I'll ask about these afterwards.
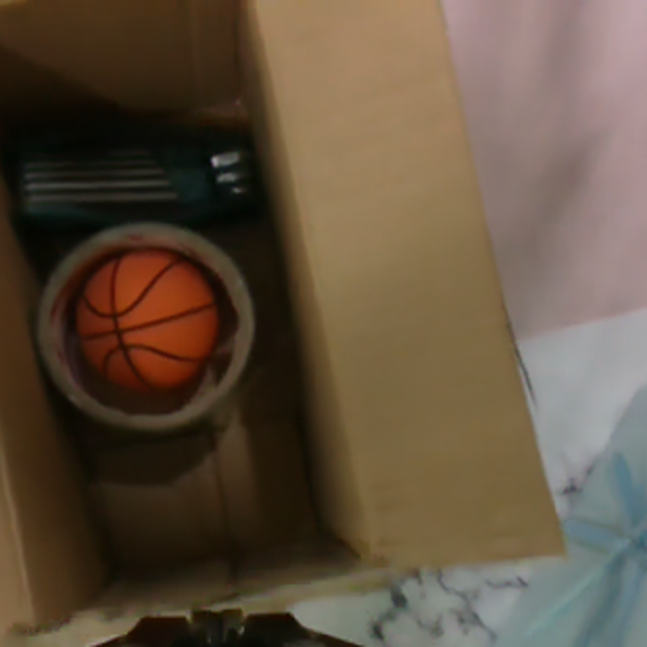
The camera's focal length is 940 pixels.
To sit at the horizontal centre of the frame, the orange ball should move right.
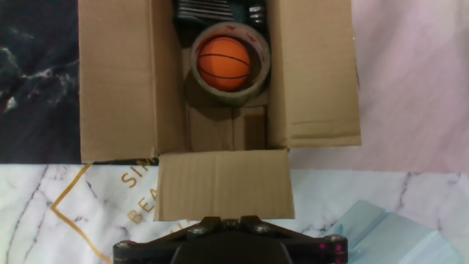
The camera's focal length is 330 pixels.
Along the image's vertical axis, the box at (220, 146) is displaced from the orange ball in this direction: down.
